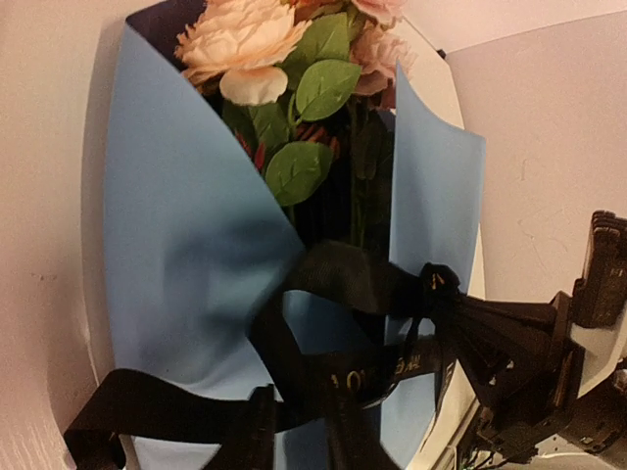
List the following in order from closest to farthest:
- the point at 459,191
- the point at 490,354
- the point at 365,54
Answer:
the point at 490,354, the point at 365,54, the point at 459,191

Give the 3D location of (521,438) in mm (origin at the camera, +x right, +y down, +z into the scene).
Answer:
(121, 117, 133)

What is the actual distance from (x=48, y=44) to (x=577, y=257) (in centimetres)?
80.2

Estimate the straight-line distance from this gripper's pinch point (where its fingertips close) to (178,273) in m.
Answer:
0.065

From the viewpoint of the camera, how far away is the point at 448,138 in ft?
0.729

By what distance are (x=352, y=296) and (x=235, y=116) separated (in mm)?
106

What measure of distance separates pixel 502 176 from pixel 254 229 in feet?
2.169

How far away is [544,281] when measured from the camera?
22.41 inches

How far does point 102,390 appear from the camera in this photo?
10.5 cm

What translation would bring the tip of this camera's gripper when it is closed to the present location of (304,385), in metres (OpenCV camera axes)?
(-0.001, 0.010, 0.029)

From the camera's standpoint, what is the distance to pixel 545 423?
12.1 cm

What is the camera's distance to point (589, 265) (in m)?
0.115

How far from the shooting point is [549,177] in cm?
55.2

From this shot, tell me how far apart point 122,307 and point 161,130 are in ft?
0.218

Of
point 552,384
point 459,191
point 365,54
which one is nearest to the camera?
point 552,384

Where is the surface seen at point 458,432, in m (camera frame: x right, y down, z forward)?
(0.263, 0.351, 0.460)

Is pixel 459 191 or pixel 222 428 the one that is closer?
pixel 222 428

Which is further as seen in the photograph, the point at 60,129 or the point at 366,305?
the point at 366,305

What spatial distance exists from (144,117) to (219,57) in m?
0.043

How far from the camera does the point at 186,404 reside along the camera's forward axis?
0.376 ft

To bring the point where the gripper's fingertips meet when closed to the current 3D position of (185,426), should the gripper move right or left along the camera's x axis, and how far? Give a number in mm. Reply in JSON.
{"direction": "left", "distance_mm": 48}

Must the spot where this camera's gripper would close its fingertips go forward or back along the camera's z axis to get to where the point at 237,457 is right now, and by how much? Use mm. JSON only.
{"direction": "back", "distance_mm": 36}

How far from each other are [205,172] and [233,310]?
5.9cm

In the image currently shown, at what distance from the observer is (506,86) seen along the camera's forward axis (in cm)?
59.2

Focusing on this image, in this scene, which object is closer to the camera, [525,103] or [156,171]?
[156,171]

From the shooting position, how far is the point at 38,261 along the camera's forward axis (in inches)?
4.13

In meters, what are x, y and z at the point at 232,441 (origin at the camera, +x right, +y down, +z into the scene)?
(-0.016, 0.047, 0.063)
